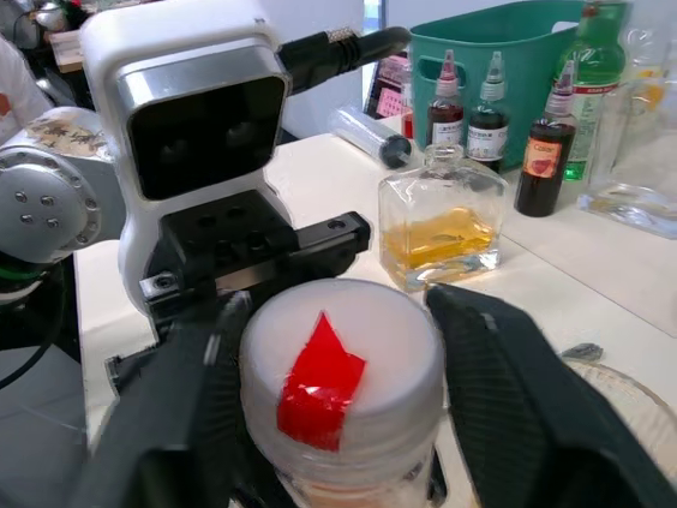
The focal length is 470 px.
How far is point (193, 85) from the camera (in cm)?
10.1
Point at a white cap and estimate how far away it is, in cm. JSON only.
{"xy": [379, 324], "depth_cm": 8.5}
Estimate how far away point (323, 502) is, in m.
0.09
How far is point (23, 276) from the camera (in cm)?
24.8
